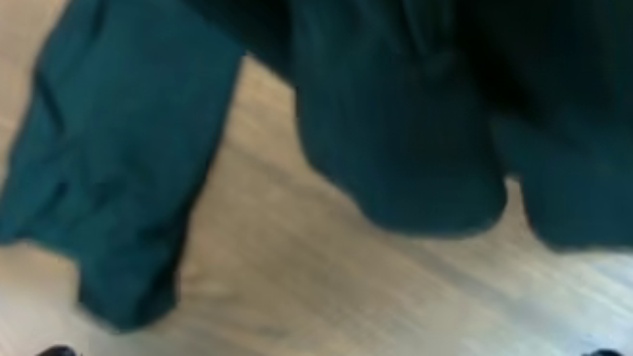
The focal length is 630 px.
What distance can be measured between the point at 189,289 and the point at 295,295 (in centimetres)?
9.6

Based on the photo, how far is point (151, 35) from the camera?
0.49 m

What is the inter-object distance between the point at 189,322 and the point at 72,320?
14.1 centimetres

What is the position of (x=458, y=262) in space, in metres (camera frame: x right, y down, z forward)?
(0.078, 0.046, 0.343)

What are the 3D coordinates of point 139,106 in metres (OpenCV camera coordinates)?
(-0.138, -0.056, 0.490)

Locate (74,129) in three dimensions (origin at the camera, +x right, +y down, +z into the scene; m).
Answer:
(-0.210, -0.042, 0.545)

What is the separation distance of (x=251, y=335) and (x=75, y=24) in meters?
0.34

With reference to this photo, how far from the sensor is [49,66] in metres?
0.59

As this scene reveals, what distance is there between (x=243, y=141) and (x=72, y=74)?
0.22m

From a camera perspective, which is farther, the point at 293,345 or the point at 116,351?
the point at 116,351

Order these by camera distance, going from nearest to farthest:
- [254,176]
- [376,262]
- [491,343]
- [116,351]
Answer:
[491,343] < [376,262] < [254,176] < [116,351]

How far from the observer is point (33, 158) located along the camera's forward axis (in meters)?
0.58

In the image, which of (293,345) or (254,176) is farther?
(254,176)

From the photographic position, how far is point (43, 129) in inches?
22.74

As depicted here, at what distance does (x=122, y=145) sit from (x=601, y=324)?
364mm

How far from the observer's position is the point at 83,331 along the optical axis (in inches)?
20.72

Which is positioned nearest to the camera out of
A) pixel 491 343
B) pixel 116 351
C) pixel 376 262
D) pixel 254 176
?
pixel 491 343

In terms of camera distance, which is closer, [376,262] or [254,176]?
[376,262]

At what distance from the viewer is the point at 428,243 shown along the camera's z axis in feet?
1.16

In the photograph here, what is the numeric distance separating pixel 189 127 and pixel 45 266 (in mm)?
217

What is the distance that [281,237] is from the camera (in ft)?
1.36

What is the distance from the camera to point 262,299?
420 mm

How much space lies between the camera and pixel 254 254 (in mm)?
428
